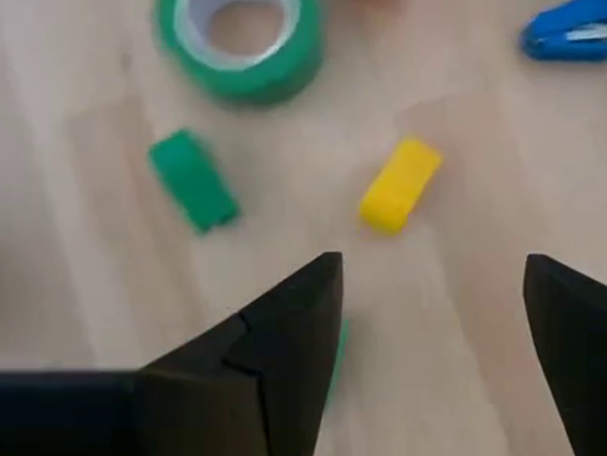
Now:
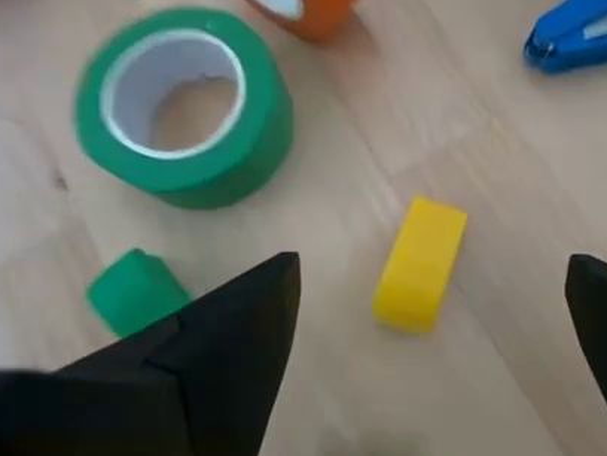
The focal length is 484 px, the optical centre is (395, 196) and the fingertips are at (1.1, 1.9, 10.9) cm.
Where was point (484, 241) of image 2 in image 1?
[452, 179]
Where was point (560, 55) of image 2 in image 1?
[544, 48]
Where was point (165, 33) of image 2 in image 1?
out of view
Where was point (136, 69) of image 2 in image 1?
out of view
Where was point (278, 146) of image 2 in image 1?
[308, 72]
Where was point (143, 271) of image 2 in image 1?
[190, 148]
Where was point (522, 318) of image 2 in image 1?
[466, 243]
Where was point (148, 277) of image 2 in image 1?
[193, 153]
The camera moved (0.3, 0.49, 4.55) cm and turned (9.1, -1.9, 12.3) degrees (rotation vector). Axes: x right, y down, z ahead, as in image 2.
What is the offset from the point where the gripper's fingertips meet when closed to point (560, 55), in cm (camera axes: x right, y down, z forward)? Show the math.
Match in image 1: (544, 48)
Lens distortion: small
Corrected for the turn = (544, 48) rotated by (-9.1, 1.9, -12.3) degrees = (529, 99)
Shift in y = 99 - 55 = 44 px
Pixels from centre = 99 - 196 = -97 px
Depth = (focal length × move down - pixels from centre × move ahead) / shift = (484 × 0.49 - (-97) × 4.55) / 44 = (237.16 - (-441.35)) / 44 = 678.51 / 44 = 15.4 cm
Right of the camera = (x - centre x) × depth / focal length = (560 - 395) × 15.4 / 484 = 5.2 cm
Down from the camera = (y - centre y) × depth / focal length = (55 - 196) × 15.4 / 484 = -4.5 cm
Offset = (right, down, depth) - fingertips = (5.2, -4.5, 15.4) - (1.1, 1.9, 10.9) = (4.1, -6.4, 4.5) cm
Would the fingertips close on that exact spot? no
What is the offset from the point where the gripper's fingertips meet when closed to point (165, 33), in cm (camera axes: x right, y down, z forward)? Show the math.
Match in image 1: out of view, so can't triangulate
Depth by eye ≈ 14.9 cm
Right of the camera = (x - centre x) × depth / focal length = (165 - 395) × 14.9 / 484 = -7.1 cm
Down from the camera = (y - centre y) × depth / focal length = (33 - 196) × 14.9 / 484 = -5.0 cm
Offset = (right, down, depth) - fingertips = (-7.1, -5.0, 14.9) - (1.1, 1.9, 10.9) = (-8.2, -6.9, 4.0) cm
Would the fingertips close on that exact spot? no
